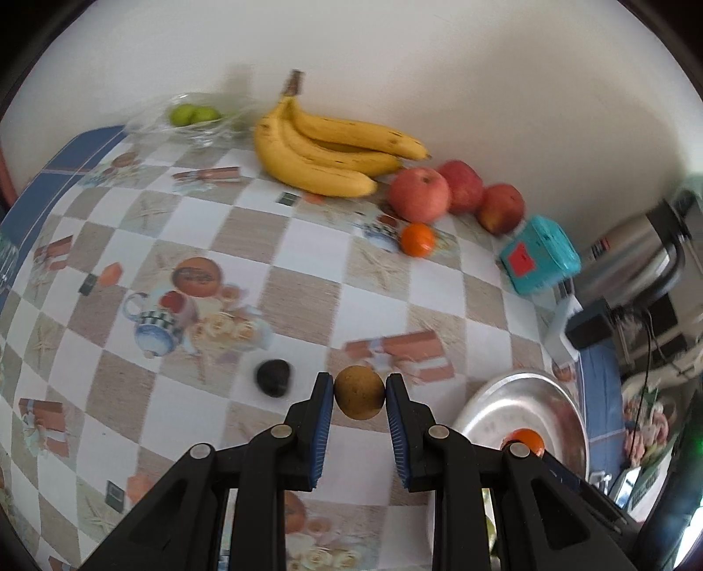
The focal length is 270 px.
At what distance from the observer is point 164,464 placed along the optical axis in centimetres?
13.7

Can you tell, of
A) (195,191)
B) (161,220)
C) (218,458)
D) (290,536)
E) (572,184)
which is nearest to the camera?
(218,458)

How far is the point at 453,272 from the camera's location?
290mm

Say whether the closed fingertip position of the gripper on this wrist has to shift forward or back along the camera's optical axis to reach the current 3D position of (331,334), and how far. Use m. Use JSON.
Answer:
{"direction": "forward", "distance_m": 0.091}

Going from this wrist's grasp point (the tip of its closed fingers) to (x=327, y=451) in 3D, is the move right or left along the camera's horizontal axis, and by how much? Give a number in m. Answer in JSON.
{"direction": "left", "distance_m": 0.021}

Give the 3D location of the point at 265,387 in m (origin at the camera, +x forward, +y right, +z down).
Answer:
(0.176, -0.063, 0.055)

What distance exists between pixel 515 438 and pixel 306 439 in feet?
0.516

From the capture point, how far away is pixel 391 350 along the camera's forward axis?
9.00 inches

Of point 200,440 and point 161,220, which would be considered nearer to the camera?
point 200,440

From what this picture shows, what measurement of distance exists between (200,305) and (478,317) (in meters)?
0.274

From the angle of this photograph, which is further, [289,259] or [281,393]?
[289,259]

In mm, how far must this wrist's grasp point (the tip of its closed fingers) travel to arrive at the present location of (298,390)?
82

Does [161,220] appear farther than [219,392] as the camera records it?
Yes

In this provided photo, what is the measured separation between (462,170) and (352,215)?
0.169 m

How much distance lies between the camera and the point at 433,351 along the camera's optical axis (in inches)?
9.41

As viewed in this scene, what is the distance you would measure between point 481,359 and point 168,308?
0.297 metres

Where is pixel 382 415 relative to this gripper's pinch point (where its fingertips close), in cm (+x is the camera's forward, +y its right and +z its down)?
(7.2, 2.1, 4.9)

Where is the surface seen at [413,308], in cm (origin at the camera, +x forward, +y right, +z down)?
(25.4, 5.5, -0.1)

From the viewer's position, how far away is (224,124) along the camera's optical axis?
241mm

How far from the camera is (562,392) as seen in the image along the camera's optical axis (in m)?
0.223

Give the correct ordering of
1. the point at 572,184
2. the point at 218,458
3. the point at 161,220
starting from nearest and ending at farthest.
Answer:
the point at 218,458, the point at 161,220, the point at 572,184

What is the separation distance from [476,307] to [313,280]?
0.177 m

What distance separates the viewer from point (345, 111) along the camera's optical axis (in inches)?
12.36

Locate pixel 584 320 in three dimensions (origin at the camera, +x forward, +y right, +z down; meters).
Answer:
(0.238, 0.274, 0.013)

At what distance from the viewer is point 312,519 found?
15.1cm

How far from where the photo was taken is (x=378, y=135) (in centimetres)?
28.0

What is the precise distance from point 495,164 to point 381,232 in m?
0.252
